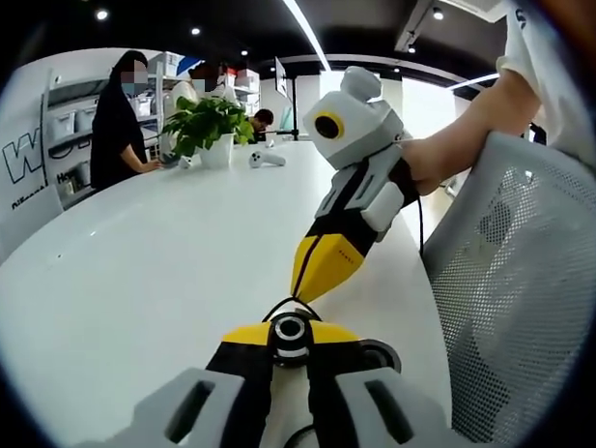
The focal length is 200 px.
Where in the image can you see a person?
(118,121)

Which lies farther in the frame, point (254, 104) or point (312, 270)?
point (254, 104)

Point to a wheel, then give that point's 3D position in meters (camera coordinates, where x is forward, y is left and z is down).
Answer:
(289, 335), at (0.121, 0.006, 0.073)

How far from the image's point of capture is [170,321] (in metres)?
0.13

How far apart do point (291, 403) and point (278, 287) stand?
4.18 inches

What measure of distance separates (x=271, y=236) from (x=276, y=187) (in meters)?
0.22

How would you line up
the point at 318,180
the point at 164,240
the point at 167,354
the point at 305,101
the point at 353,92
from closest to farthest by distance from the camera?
the point at 167,354, the point at 353,92, the point at 164,240, the point at 318,180, the point at 305,101

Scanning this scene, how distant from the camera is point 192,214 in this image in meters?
0.33

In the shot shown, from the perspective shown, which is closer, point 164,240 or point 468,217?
point 468,217

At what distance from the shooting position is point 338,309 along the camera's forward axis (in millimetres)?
157

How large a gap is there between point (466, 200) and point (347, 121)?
170 millimetres

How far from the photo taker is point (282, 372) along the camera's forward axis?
0.11 m

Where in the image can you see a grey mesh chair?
(503,285)

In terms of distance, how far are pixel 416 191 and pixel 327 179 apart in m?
0.35

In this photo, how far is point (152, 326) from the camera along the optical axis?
0.12 metres

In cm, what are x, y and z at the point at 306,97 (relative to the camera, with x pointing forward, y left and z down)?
(475.8, -23.9, -342.5)

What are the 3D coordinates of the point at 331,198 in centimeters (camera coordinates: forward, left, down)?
(17.6, -2.9, -2.2)

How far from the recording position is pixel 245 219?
0.31 m

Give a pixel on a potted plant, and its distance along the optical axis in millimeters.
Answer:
[209, 121], 604 millimeters

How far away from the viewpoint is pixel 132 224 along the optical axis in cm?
30.2

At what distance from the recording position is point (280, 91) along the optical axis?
1690mm

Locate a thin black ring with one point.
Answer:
[279,310]
